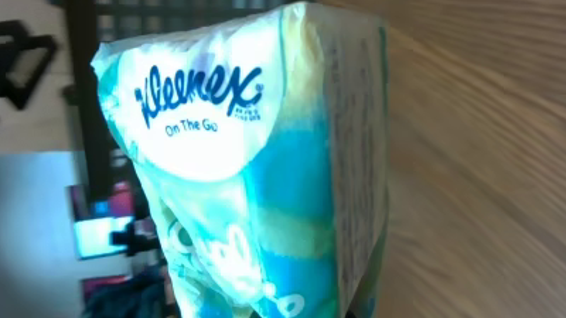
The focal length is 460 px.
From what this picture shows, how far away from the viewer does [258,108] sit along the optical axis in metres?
0.068

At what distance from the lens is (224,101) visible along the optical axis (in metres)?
0.071

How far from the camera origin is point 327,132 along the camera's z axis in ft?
0.221

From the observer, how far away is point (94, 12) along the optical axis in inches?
18.07

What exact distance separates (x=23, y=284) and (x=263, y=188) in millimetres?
4192

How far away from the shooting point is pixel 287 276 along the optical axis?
0.237 ft

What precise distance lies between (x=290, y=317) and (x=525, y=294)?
10.74 inches

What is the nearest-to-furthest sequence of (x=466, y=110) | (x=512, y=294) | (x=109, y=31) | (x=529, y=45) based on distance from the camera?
(x=529, y=45), (x=512, y=294), (x=466, y=110), (x=109, y=31)

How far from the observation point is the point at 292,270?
0.072 m

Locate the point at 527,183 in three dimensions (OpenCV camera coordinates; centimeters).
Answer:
(15.5, 1.5, 27.9)

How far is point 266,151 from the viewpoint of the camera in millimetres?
69

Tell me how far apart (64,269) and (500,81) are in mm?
3978

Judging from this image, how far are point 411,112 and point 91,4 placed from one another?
31.9cm

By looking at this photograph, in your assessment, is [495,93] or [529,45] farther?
[495,93]

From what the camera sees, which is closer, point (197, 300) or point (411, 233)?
point (197, 300)

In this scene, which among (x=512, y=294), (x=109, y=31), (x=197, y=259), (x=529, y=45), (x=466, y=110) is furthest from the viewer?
(x=109, y=31)

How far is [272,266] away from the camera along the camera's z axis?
72 millimetres

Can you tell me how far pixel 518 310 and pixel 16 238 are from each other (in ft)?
12.918

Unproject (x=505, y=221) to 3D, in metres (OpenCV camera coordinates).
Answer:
(0.150, 0.042, 0.297)

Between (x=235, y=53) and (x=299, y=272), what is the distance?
3.5 centimetres

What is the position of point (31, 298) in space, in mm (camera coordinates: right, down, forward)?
(-1934, 1086, 3675)

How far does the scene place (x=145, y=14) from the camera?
482 mm

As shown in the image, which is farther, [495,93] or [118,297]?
[118,297]
